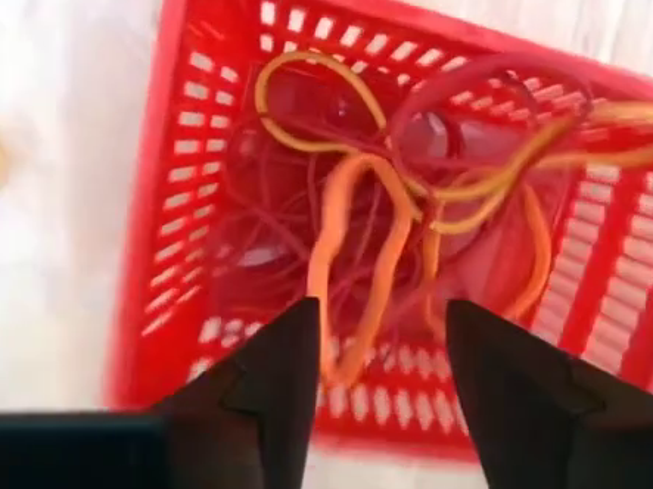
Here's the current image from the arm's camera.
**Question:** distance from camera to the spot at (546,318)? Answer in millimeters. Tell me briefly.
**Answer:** In camera coordinates, the spot at (546,318) has a depth of 178 mm.

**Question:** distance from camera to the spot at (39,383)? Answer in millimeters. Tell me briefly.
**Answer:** In camera coordinates, the spot at (39,383) has a depth of 174 mm.

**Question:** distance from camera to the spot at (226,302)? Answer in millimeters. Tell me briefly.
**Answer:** In camera coordinates, the spot at (226,302) has a depth of 169 mm.

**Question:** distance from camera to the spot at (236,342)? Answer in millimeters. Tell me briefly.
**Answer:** In camera coordinates, the spot at (236,342) has a depth of 159 mm.

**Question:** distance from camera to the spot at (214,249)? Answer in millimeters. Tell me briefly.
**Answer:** In camera coordinates, the spot at (214,249) has a depth of 164 mm.

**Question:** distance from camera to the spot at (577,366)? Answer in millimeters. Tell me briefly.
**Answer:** In camera coordinates, the spot at (577,366) has a depth of 69 mm.

